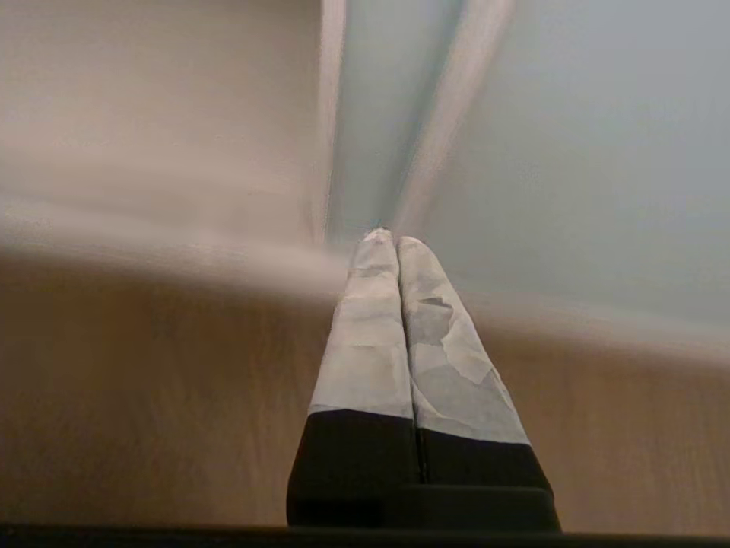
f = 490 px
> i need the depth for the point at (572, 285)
approximately 66.4 cm
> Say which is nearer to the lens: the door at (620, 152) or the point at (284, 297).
the door at (620, 152)
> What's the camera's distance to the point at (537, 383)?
approximately 75.2 cm
